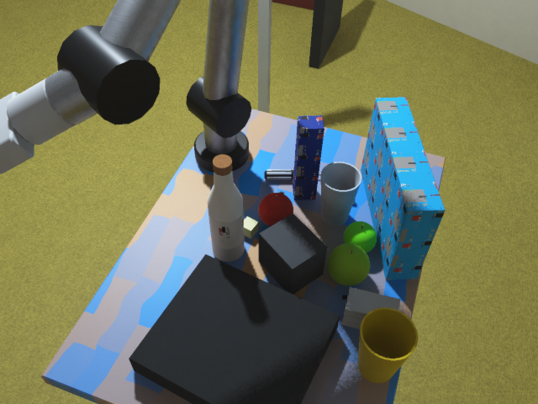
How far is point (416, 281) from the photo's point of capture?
3.182 ft

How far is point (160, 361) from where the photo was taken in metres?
0.815

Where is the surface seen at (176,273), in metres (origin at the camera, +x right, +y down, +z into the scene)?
(-0.167, 0.130, 0.972)

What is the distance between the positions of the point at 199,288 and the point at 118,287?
0.160 m

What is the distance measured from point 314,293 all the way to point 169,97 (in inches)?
78.48

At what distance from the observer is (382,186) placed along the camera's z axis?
3.196 feet

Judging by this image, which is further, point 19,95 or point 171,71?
point 171,71

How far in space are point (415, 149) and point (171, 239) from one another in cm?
47.5

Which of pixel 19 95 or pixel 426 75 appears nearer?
pixel 19 95

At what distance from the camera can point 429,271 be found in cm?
207.2

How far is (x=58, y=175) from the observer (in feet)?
7.764

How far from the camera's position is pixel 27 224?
2.189 metres

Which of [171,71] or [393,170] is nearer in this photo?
[393,170]

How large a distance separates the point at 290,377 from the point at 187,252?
0.320 meters

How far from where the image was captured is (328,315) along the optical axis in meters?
0.870

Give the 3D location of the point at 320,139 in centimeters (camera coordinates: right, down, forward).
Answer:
(9.2, -11.2, 96.5)

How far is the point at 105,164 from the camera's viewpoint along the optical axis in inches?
95.05
